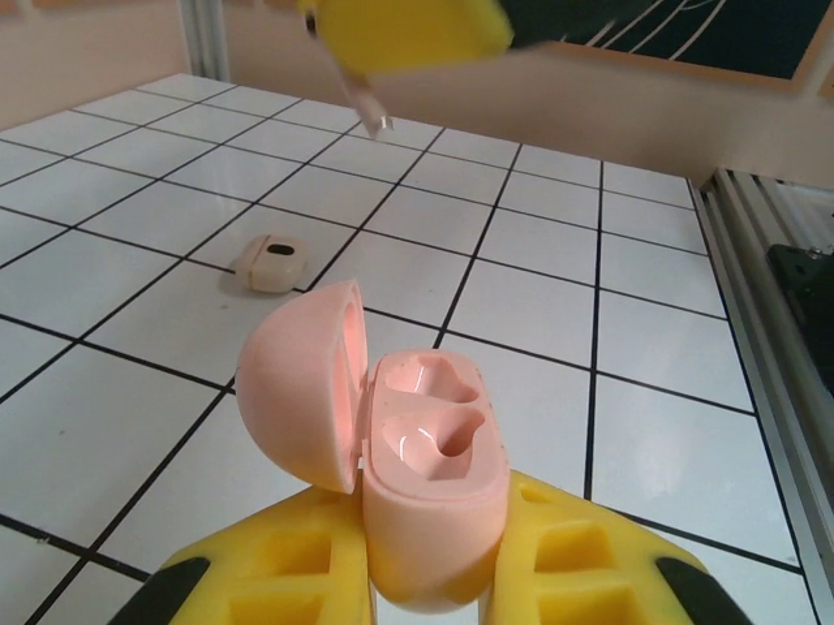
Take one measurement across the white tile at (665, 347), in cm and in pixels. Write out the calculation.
Actual span ≈ 9.5 cm
Opposite edges: (599, 331), (738, 366)
Span in pixels = √((738 - 599)² + (366 - 331)²) = 143 px
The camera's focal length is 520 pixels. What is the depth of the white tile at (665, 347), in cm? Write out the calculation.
Distance from the camera = focal length · actual span / span in pixels = 520 · 9.5 / 143 = 34.5 cm
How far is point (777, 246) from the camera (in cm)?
47.1
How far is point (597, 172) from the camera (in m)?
0.593
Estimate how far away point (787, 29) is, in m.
0.556
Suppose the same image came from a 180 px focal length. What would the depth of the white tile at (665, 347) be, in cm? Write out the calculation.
Distance from the camera = focal length · actual span / span in pixels = 180 · 9.5 / 143 = 12.0 cm
